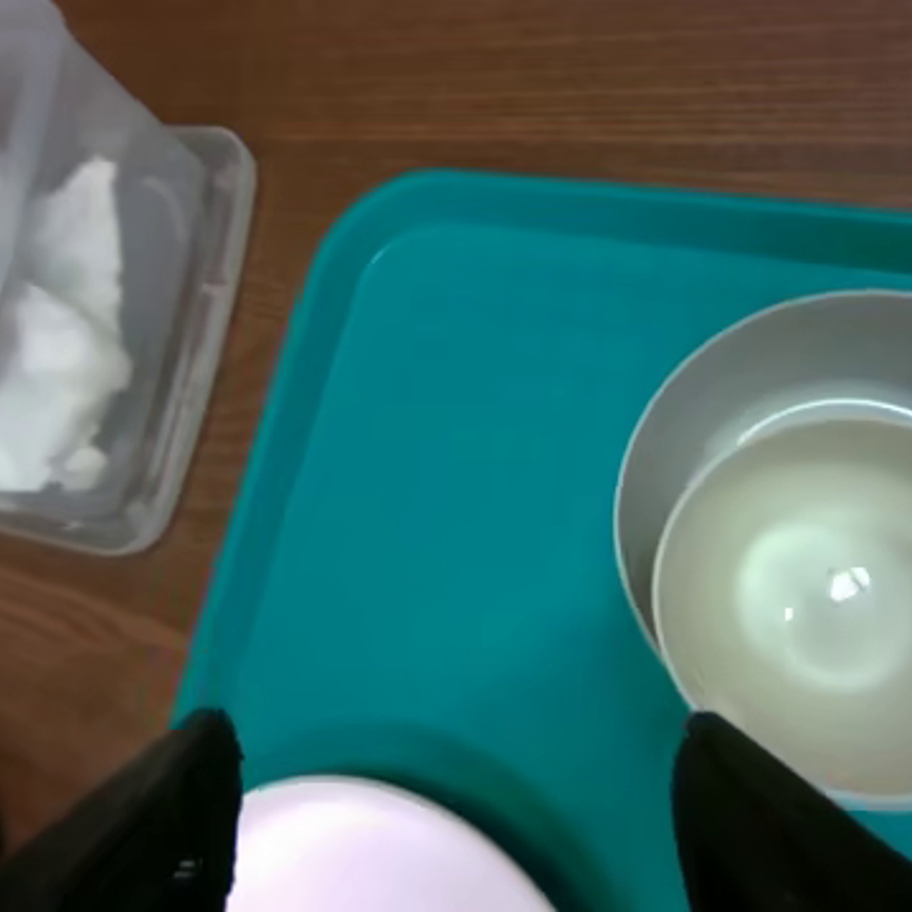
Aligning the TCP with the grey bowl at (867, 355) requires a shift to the right.
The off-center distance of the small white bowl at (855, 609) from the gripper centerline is one hundred fifteen millimetres to the right.
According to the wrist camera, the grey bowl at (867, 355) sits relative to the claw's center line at three millimetres up.
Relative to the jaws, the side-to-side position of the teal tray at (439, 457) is seven millimetres to the left.
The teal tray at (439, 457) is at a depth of three hundred millimetres.
